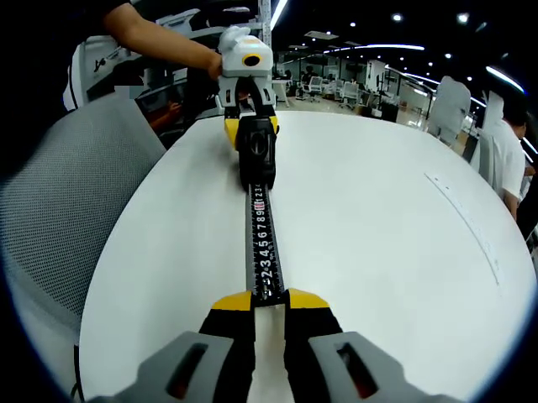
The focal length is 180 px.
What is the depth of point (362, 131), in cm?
45.3
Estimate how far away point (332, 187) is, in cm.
24.1
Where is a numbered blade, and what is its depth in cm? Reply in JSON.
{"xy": [264, 274], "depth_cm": 12.8}
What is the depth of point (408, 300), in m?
0.116
